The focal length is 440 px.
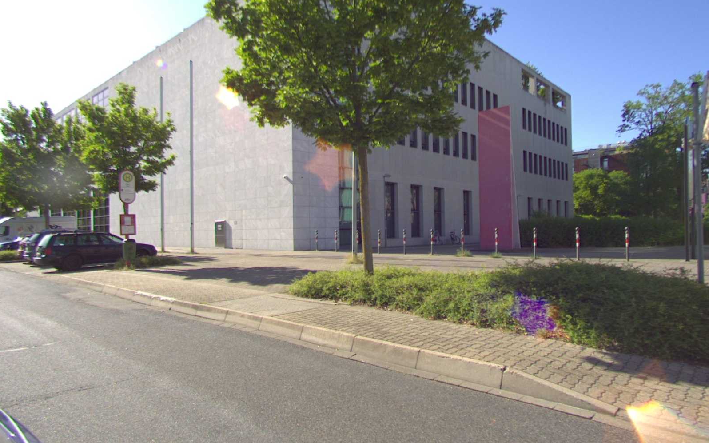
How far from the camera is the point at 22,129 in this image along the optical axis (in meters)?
24.0

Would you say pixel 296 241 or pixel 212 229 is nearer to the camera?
pixel 296 241

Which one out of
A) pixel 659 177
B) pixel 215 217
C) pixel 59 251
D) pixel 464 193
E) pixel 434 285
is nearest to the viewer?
pixel 434 285

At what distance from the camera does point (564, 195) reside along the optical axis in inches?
2200

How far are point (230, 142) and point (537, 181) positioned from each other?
35379 millimetres

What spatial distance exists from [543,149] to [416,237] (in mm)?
25801

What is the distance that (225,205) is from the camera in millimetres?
28760

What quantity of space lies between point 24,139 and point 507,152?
1000 inches

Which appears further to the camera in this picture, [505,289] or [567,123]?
[567,123]

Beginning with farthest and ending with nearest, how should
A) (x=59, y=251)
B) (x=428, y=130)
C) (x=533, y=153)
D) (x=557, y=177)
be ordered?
(x=557, y=177), (x=533, y=153), (x=59, y=251), (x=428, y=130)

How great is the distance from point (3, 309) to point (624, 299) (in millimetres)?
11043

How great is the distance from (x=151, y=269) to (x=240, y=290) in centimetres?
851

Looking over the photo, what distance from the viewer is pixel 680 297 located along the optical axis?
4931 millimetres

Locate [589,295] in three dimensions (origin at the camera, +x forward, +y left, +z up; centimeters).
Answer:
(543, -295, -90)

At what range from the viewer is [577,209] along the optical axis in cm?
6993

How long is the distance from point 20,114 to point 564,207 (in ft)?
179

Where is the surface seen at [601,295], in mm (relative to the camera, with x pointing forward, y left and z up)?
(5419, -3100, -904)

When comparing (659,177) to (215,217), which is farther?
(659,177)

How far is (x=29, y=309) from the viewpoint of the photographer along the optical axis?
29.6 ft

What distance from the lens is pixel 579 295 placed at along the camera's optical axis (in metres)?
5.63

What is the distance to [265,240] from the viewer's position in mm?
25870

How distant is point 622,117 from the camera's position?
151 ft

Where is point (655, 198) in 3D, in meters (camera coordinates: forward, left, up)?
(41.28, -28.91, 2.12)
